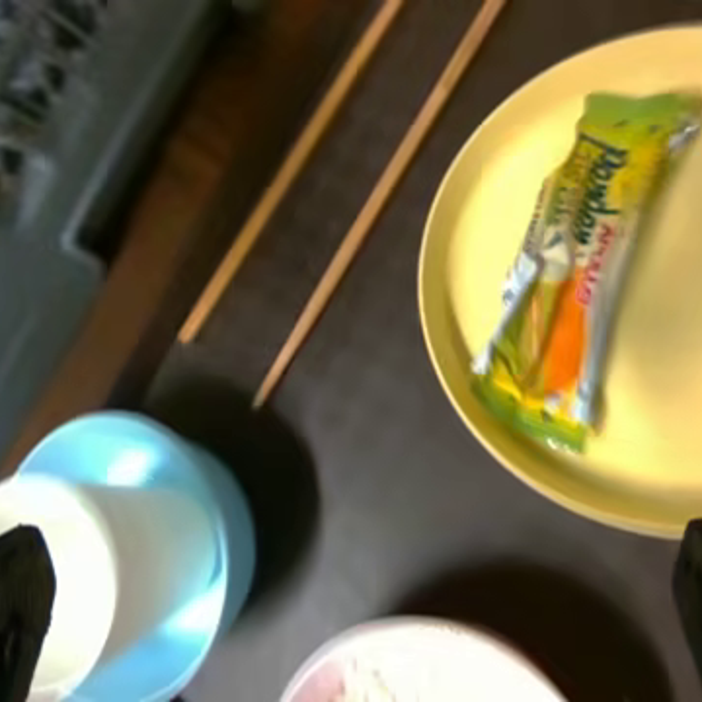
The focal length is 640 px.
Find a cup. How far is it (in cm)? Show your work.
Position in the image: (129, 535)
Edges: (23, 474), (144, 635)
Apparent size = √((144 − 23)² + (635 − 474)²) = 201 px
Real size ≈ 7.2 cm
Depth = focal length × real size ÷ apparent size = 640 × 7.2 ÷ 201 = 22.9 cm
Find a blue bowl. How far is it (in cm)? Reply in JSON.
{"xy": [112, 449], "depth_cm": 27.4}
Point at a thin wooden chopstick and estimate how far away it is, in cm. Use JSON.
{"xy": [470, 41], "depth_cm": 28.0}
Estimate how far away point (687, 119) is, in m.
0.242
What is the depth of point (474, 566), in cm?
25.3
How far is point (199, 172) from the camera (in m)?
0.326
